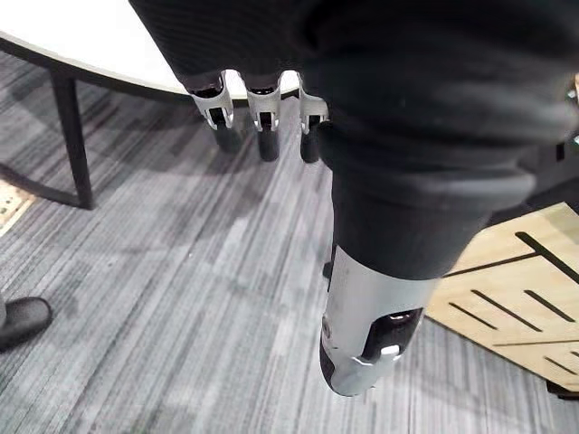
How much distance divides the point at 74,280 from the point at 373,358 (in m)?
0.572

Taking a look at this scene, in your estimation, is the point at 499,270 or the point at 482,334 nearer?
the point at 499,270

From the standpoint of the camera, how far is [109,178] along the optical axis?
1.875ft

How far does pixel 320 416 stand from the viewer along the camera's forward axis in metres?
0.610

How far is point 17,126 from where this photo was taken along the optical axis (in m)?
0.522

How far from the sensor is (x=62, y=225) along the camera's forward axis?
0.503 metres

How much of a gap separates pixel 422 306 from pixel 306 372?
0.621m

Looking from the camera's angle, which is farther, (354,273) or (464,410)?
(464,410)

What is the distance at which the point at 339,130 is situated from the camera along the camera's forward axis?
72mm

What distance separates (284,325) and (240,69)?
624mm

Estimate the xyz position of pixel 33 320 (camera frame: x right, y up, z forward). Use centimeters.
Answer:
(-41.8, -15.0, 42.8)

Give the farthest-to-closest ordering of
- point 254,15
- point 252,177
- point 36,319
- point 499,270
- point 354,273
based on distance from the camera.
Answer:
point 252,177, point 499,270, point 36,319, point 354,273, point 254,15

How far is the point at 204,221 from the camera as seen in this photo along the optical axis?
636 mm

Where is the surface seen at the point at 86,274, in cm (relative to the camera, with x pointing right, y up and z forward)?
(-38.2, -8.7, 49.4)

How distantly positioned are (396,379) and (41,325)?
0.806 m

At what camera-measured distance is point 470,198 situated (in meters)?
0.063

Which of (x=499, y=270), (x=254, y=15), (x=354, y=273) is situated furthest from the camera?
(x=499, y=270)

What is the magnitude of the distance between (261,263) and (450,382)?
71.2 centimetres

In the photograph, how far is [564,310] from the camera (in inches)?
22.96

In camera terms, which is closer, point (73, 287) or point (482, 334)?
point (73, 287)

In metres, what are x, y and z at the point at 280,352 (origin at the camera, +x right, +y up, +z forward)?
(-0.036, -0.285, 0.615)

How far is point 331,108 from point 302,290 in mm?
657

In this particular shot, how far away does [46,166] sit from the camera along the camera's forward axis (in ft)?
1.714
